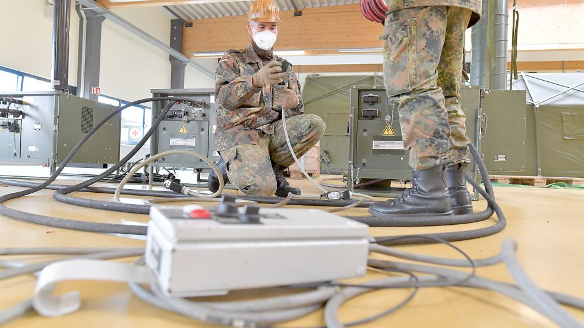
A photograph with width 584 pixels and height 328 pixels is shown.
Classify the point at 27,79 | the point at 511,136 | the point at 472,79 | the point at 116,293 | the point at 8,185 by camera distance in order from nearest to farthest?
the point at 116,293 < the point at 8,185 < the point at 511,136 < the point at 472,79 < the point at 27,79

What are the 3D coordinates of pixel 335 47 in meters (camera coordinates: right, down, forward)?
(0.89, -2.39, 6.92)

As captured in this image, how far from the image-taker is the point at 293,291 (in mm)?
493

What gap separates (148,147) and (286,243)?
27.5ft

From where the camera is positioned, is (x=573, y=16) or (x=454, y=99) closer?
(x=454, y=99)

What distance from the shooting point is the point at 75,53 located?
5.84 metres

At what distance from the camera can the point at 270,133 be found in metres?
1.85

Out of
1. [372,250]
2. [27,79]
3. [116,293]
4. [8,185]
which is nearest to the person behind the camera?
[116,293]

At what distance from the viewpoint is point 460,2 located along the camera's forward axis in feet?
3.49

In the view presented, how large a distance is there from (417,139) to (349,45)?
6.31 meters

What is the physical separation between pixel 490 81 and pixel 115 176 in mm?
3555

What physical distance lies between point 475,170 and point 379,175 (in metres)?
0.63

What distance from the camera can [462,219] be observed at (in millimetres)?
1109

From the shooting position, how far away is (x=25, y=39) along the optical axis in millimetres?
4973

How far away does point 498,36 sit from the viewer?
3.37 meters

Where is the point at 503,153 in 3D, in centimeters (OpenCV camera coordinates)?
(161, -8, 258)

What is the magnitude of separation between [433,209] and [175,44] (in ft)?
27.9

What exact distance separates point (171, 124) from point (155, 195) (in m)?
1.03

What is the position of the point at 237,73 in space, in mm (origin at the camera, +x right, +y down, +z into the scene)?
(-292, -486, 1805)

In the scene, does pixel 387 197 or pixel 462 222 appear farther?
pixel 387 197

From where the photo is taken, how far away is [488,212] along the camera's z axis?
1.25 m

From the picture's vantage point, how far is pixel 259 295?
18.4 inches

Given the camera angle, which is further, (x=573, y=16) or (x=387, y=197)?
(x=573, y=16)
